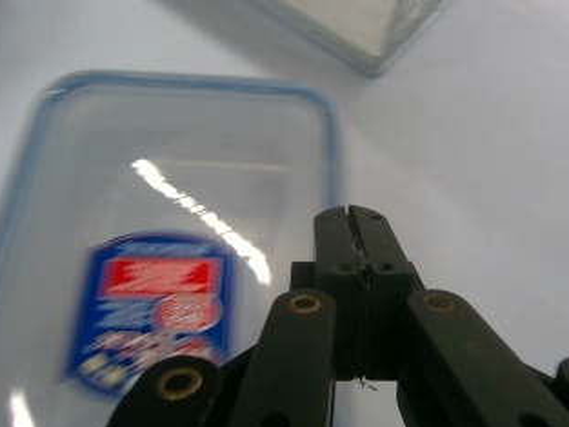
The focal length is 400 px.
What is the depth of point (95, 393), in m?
0.182
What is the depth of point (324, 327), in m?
0.066
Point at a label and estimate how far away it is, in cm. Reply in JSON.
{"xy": [157, 286], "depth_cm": 19.7}
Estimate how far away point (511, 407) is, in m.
0.049
